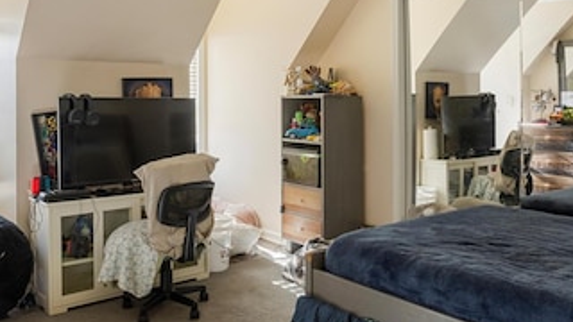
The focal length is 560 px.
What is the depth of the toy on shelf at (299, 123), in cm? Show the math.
Opposite edges: (310, 101), (310, 141)
Physical span ≈ 33.3 cm
Span in the image = 141 - 101 = 40 px
Distance from the camera = focal length × physical span / span in the image = 560 × 33.3 / 40 = 466.2 cm
